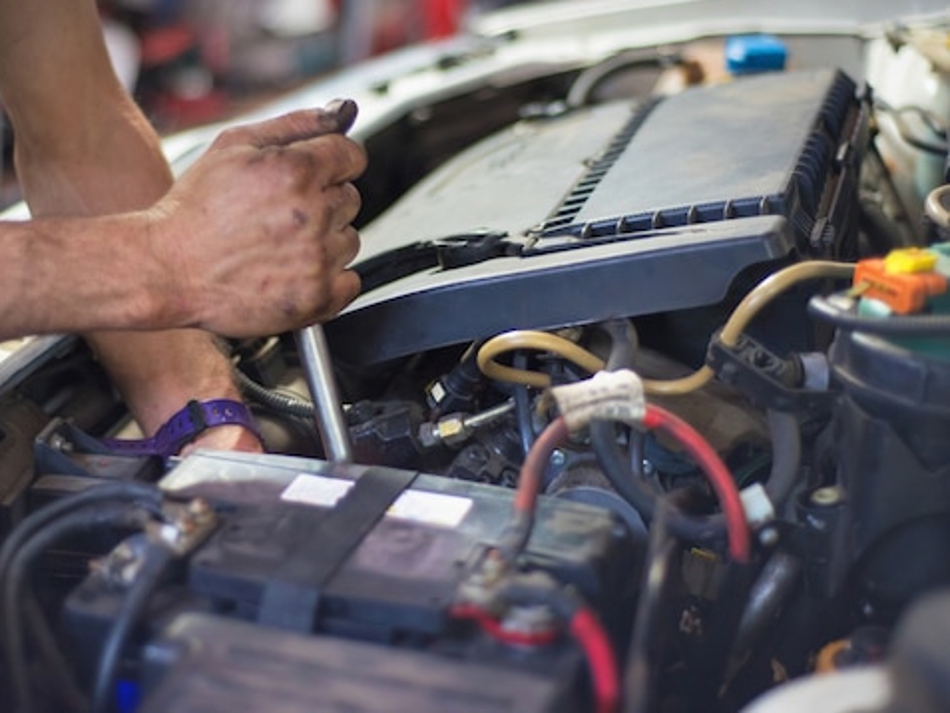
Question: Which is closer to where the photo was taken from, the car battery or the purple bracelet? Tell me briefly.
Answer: The car battery, it seems.

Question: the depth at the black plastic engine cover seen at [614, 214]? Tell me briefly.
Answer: Somewhere near 118.5 centimeters.

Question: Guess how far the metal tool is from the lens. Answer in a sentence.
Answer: I'd estimate 118.6 centimeters.

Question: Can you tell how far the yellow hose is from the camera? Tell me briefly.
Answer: Somewhere near 109.1 centimeters.

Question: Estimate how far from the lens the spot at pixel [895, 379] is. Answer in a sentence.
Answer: I'd say 99.4 centimeters.

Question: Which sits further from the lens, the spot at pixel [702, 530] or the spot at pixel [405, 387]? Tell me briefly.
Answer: The spot at pixel [405, 387], by depth.

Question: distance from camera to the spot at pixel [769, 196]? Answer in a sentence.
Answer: The camera is 115.0 centimeters from the spot at pixel [769, 196].

